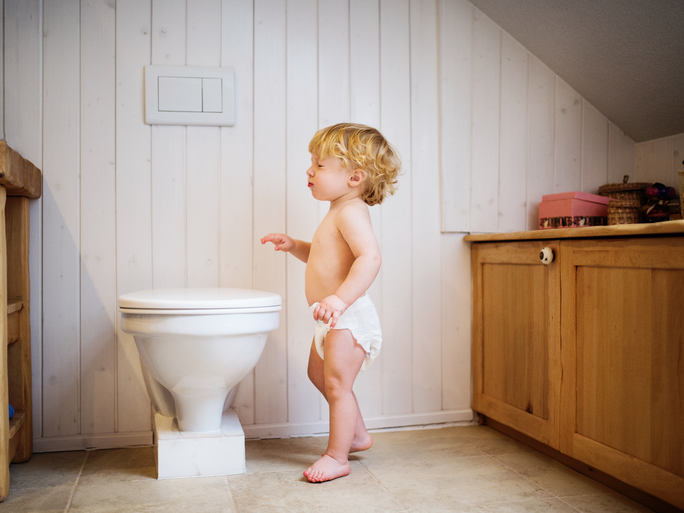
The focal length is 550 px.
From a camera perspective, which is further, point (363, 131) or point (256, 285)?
point (256, 285)

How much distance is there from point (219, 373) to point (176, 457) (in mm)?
266

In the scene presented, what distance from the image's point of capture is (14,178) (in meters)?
1.25

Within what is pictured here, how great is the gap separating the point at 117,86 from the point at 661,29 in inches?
61.6

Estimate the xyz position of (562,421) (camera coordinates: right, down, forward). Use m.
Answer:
(0.57, 0.43, 1.44)

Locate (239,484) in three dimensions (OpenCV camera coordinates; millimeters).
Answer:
(-251, 557, 1351)

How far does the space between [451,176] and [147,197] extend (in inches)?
38.9

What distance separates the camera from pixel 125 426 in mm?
1672

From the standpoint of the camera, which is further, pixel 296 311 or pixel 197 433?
pixel 296 311

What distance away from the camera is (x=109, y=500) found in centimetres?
125

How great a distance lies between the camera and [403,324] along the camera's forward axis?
1.84 metres

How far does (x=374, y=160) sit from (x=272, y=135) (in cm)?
47

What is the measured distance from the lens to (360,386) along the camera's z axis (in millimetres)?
1814

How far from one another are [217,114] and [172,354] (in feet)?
2.60

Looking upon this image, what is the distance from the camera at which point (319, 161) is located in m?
1.46

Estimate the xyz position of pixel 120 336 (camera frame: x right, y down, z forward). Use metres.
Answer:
(-0.67, 0.24, 1.66)

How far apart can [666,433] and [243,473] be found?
98 centimetres

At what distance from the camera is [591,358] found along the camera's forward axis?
133cm

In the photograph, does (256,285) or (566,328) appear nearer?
(566,328)

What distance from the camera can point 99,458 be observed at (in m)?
1.56

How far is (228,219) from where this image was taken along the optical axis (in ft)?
5.66
